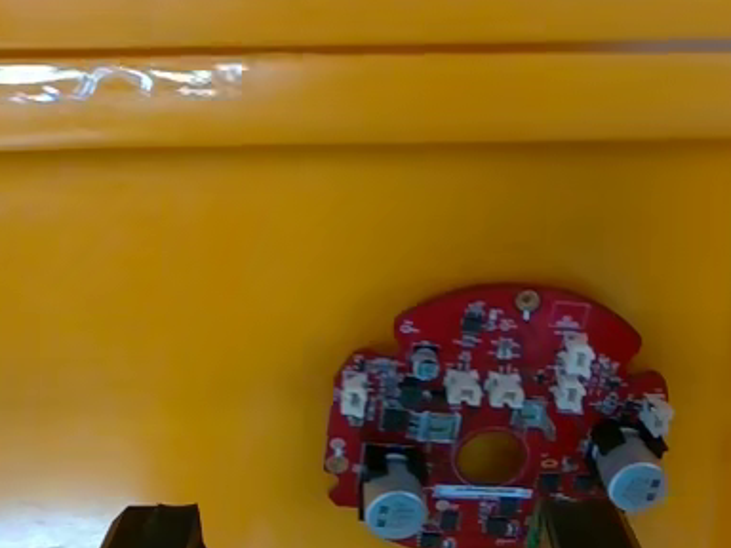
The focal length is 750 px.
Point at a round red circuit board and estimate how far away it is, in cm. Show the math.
Pixel: (497, 417)
Edges: (330, 419), (671, 419)
Size in pixels = 671 - 330 = 341 px
Physical size: about 9.0 cm
Distance = focal length * physical size / size in pixels = 750 * 9.0 / 341 = 19.8 cm
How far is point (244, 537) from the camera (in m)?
0.21
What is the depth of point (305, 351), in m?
0.20
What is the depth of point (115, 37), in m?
0.12
